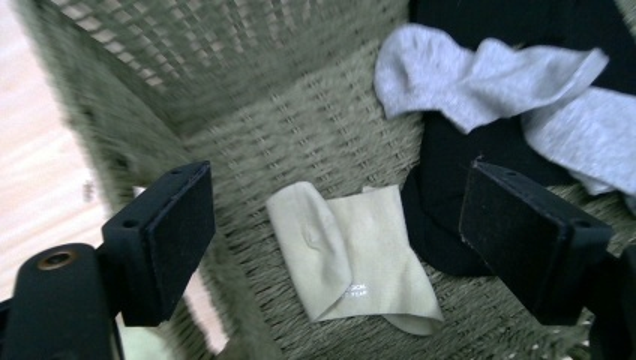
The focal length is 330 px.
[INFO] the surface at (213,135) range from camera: 23.4 centimeters
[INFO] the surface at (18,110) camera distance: 25.2 centimeters
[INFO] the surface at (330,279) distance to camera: 20.5 centimeters
